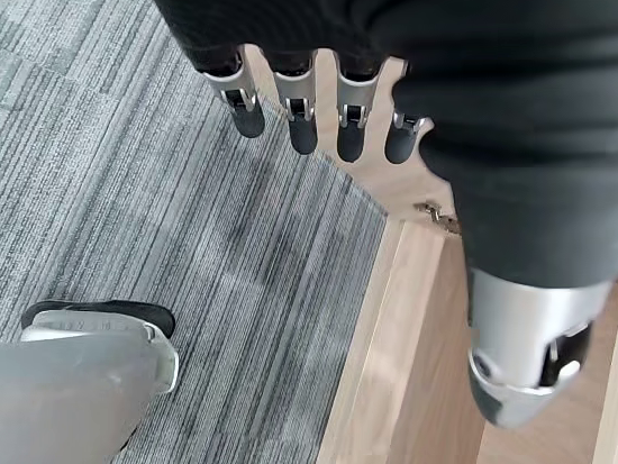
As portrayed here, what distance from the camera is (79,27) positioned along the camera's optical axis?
51.8 cm

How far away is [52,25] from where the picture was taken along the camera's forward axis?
506 mm

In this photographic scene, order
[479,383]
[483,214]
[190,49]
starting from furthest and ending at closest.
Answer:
[190,49]
[479,383]
[483,214]

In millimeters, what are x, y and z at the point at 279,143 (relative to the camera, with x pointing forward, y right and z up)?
(630, -52, 157)

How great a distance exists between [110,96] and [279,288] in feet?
1.279

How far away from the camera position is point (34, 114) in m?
0.496

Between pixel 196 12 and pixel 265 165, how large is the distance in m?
0.549

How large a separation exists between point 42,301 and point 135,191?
192mm

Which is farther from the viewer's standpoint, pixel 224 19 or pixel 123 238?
pixel 123 238

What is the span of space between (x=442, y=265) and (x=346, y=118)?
599mm

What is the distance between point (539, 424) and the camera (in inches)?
24.95

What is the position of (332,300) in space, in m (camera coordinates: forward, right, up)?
(0.667, 0.045, -0.132)

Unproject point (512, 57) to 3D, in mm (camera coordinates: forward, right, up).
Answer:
(46, 27, 23)

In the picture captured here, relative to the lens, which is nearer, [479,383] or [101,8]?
[479,383]

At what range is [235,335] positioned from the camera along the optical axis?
0.592 m

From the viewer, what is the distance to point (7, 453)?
122mm

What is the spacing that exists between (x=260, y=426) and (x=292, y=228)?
34.9cm

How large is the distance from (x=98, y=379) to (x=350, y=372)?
0.534 meters

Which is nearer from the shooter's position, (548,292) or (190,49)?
(548,292)

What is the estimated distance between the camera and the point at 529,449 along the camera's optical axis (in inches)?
24.90

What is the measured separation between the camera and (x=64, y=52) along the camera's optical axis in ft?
1.675

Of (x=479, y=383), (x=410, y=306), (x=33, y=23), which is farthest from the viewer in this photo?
(x=410, y=306)

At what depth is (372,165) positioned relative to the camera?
58.7 cm
